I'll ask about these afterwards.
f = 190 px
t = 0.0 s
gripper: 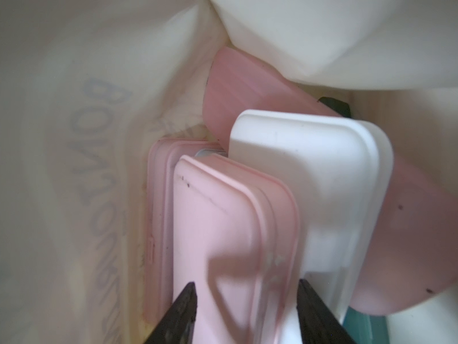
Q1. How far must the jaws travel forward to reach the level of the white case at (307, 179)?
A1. 1.4 cm

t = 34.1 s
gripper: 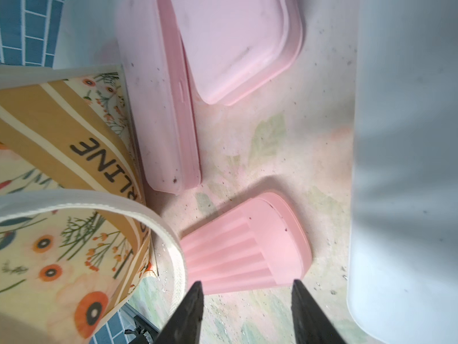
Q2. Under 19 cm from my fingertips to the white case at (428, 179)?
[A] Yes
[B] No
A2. A

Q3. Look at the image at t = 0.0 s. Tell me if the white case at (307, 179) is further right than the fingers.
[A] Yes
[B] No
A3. A

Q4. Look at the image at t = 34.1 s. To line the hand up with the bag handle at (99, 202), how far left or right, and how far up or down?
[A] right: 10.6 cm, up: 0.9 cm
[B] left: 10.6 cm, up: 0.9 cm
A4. B

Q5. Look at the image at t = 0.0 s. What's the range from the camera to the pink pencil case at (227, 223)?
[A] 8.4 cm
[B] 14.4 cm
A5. A

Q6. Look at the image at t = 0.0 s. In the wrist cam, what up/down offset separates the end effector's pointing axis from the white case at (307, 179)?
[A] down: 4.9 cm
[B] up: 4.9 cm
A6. B

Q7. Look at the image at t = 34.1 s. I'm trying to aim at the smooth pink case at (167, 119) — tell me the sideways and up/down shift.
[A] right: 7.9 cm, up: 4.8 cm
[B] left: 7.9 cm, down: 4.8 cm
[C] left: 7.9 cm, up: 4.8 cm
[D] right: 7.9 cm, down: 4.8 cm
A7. C

